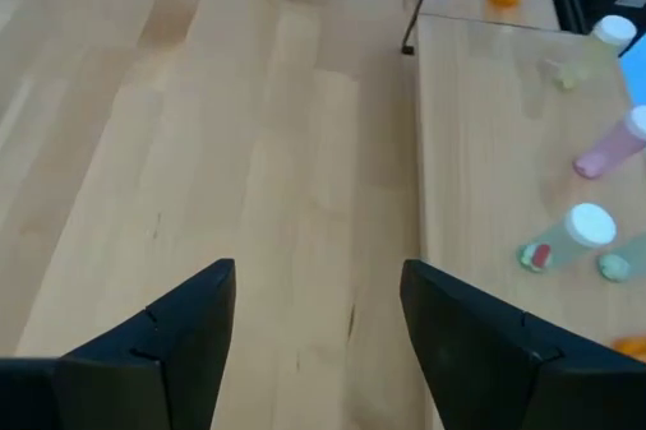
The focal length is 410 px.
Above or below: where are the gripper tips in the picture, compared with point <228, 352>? above
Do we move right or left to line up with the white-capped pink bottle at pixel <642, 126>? right
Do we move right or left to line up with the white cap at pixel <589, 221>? right
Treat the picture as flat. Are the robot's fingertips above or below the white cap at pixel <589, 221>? below
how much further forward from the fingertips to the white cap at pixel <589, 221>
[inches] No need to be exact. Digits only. 5
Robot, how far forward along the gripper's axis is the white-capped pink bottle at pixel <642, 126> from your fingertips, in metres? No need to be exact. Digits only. 0.19
